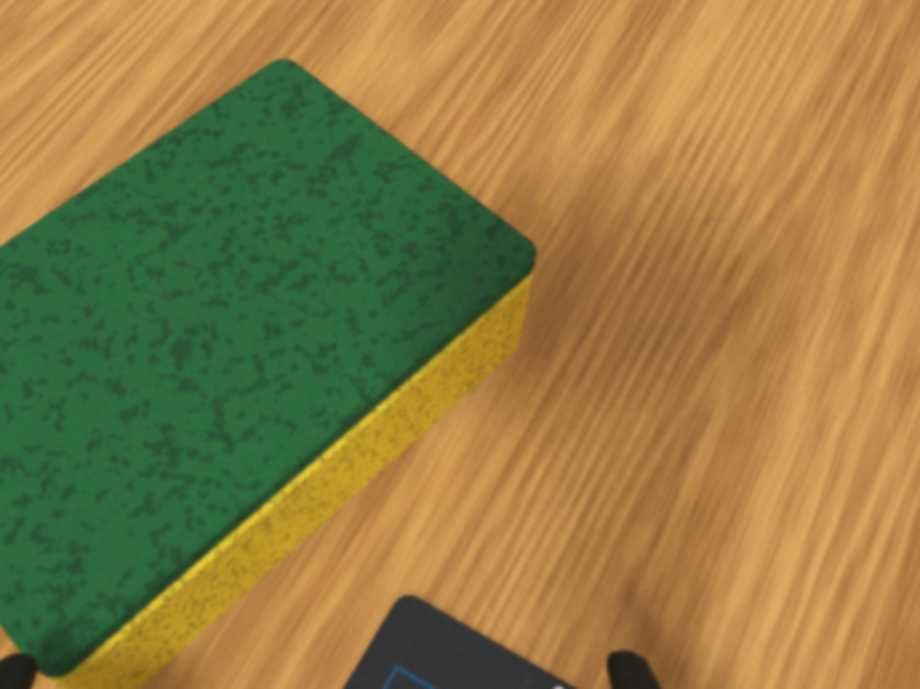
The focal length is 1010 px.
Seen from the wrist camera, the surface at (x=827, y=396) is offset from the fingertips by 10 cm to the right.
The separation between the fingertips and the sponge measures 6 cm.
In the gripper's forward direction, the gap from the tips to the surface at (x=827, y=396) measures 8 cm.
